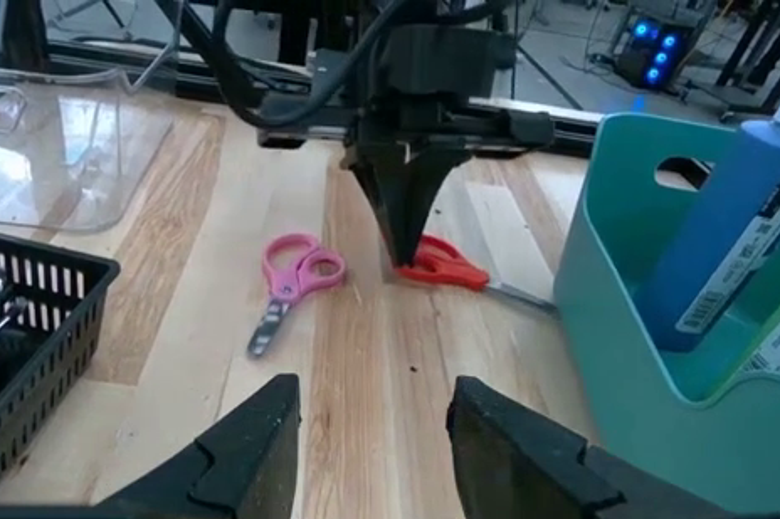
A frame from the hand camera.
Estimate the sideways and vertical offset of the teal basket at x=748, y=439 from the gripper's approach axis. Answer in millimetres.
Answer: Right: 130 millimetres, down: 48 millimetres.
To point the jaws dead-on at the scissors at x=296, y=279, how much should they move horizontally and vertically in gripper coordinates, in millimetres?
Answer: Left: 27 millimetres, down: 53 millimetres.
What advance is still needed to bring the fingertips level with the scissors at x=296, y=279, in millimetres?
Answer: Roughly 239 millimetres.
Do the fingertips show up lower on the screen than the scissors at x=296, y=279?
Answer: Yes.
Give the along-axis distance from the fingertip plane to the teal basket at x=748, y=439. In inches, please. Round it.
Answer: Roughly 2 inches.
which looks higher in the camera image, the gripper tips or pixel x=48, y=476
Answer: The gripper tips.
